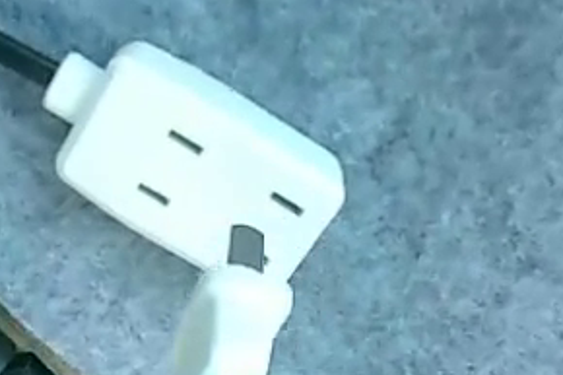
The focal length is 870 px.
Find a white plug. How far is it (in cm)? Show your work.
Location: (167, 148)
Edge pixels: (53, 81), (316, 239)
Size in pixels = sqrt((316 - 53)^2 + (239 - 81)^2) = 307 px
True size: about 5.7 cm
Distance from the camera = focal length * true size / size in pixels = 870 * 5.7 / 307 = 16.2 cm
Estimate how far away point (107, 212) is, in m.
0.165
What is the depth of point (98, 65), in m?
0.169
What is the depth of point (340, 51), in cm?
16.7
